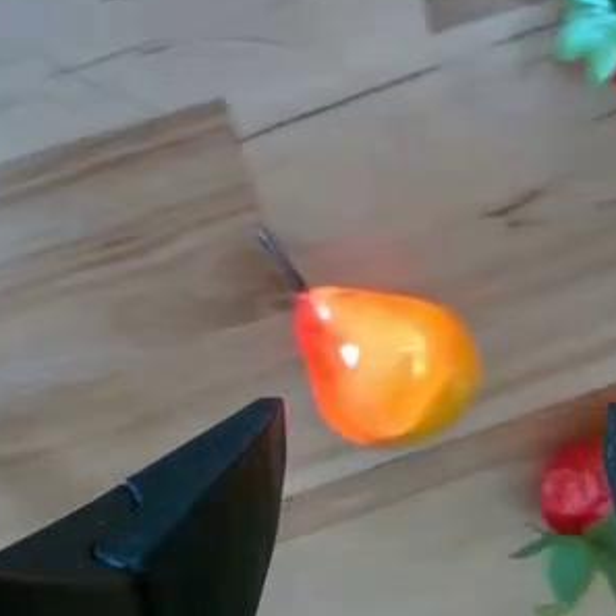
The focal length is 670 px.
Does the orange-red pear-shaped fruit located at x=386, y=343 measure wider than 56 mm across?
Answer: nope
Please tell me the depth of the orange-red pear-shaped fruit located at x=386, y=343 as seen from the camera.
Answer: 11.8 cm
